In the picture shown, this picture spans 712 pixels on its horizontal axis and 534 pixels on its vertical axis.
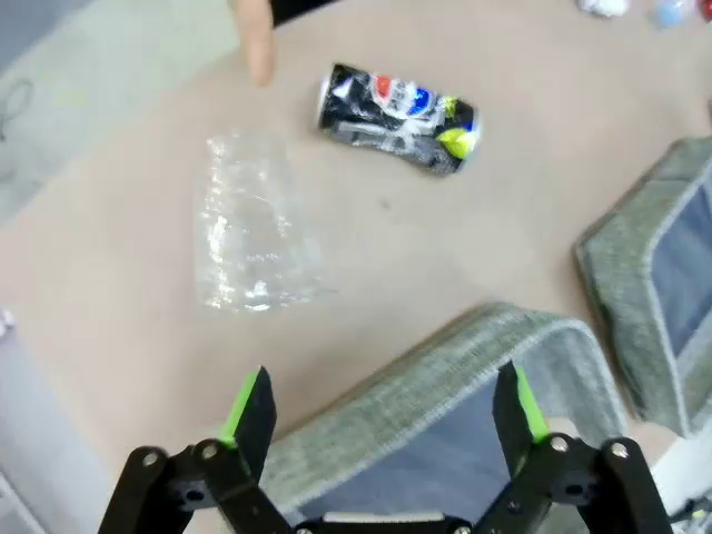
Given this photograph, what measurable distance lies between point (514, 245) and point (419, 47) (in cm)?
18.3

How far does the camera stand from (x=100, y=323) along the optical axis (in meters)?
0.27

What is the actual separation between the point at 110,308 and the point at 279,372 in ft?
0.46

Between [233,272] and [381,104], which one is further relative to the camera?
[233,272]

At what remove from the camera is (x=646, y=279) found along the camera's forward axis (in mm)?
238

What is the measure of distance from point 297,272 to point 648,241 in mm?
260

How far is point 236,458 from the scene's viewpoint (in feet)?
0.30

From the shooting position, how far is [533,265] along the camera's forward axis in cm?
31.6

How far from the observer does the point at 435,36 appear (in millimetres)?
301

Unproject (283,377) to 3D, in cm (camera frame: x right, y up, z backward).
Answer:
(-5.7, -7.7, -28.8)

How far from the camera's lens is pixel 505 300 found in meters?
0.31

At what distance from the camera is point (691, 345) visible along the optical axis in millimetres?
349

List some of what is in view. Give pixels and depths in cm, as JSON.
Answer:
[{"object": "printed can", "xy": [401, 117], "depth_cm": 25.6}]

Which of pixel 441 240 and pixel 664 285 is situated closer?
pixel 441 240

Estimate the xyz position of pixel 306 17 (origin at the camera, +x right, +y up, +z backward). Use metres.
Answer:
(-0.044, 0.210, -0.284)

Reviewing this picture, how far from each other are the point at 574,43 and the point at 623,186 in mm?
154

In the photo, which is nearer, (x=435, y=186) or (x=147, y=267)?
(x=147, y=267)

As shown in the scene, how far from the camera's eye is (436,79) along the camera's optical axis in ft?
0.99
